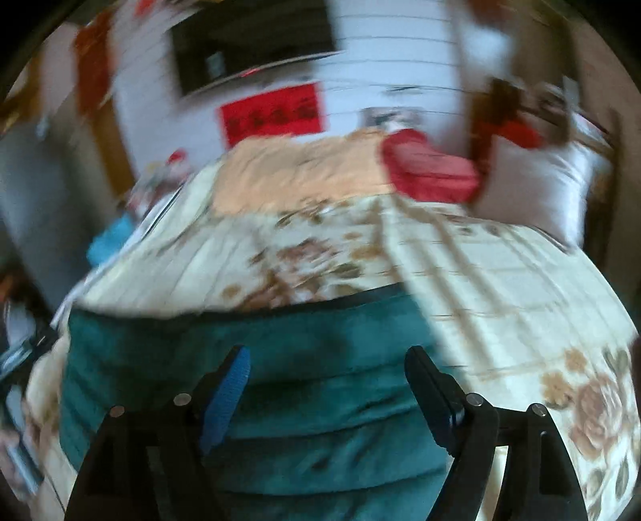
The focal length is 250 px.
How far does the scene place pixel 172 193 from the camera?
0.869 metres

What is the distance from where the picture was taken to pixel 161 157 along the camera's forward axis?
100.6cm

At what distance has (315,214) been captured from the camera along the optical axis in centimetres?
73.3

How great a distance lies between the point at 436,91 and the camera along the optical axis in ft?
2.362

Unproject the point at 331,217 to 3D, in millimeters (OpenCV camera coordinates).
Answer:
(25, -197, 705)

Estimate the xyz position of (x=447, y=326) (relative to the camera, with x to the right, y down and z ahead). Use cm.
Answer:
(16.3, 5.6, 29.1)

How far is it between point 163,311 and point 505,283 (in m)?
0.610

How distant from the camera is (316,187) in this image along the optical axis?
0.771 meters

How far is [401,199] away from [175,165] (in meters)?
1.057

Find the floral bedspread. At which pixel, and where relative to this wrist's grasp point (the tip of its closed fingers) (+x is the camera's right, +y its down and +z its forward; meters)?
(501,281), offset (0.299, -0.042, 0.207)

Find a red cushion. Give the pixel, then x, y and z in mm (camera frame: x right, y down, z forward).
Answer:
(429, 168), at (345, -373, 684)

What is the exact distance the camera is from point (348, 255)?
0.451 m

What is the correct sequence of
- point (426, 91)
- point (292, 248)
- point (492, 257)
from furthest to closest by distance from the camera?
point (426, 91) > point (292, 248) > point (492, 257)

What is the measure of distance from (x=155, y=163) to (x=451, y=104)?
1.515 meters

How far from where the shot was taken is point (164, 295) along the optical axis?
17.53 inches

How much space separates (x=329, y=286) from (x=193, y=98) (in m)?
1.180

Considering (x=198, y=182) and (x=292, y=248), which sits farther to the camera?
(x=198, y=182)

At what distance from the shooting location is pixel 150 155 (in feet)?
3.251

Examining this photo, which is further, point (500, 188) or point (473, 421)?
point (500, 188)
